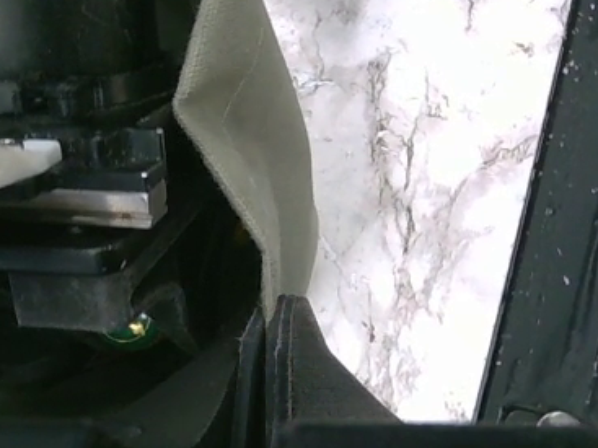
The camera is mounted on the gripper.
### How far does the camera sit from the surface at [184, 421] (centimetres)?
7.7 cm.

### How far into the scene is the surface at [258, 59], counting from the camera (centimetres)?
15.8 cm.

### In three-dimensional space, how far apart are the surface at [370, 365] and the surface at [28, 152] (centimetres)?
33.4 cm.

